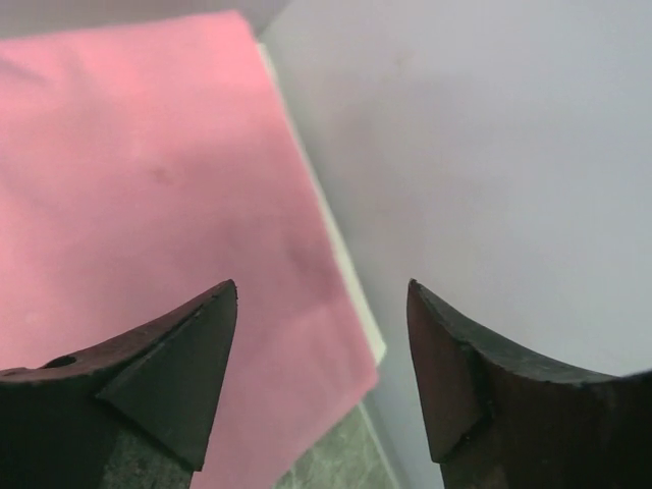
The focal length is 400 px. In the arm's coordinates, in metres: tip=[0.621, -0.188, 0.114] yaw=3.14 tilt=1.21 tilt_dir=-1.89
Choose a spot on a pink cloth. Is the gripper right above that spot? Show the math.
Pink cloth: pixel (155, 229)
Where the gripper would land: (238, 302)
Gap right in the image ≈ -0.044 m
Gap up in the image ≈ 0.030 m
Image right, in the arm's axes = (cos(yaw), sin(yaw)) = (cos(3.14), sin(3.14)) = (-1.000, 0.002)
Image up, in the arm's axes = (-sin(yaw), cos(yaw)) = (-0.002, -1.000)
Move = gap right × image right + gap up × image up = -0.044 × (-1.000, 0.002) + 0.030 × (-0.002, -1.000) = (0.044, -0.030) m
New position = tip + move = (0.621, -0.188) + (0.044, -0.030) = (0.665, -0.218) m
Distance to move = √(0.044² + (-0.030)²) = 0.053 m
Lined up (within 0.02 m)? 0.053 ≥ 0.02, so no
